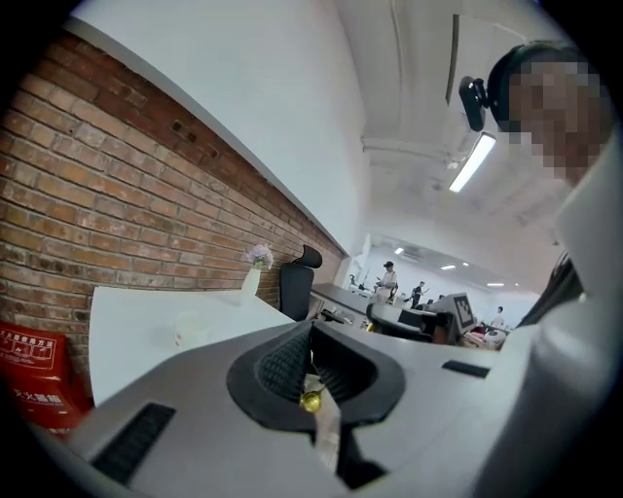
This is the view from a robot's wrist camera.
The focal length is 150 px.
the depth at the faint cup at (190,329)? about 0.376 metres
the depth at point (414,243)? about 2.933 metres
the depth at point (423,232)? about 2.866 metres
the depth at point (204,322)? about 0.447 metres
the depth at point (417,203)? about 2.932 metres
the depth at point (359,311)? about 1.546 metres
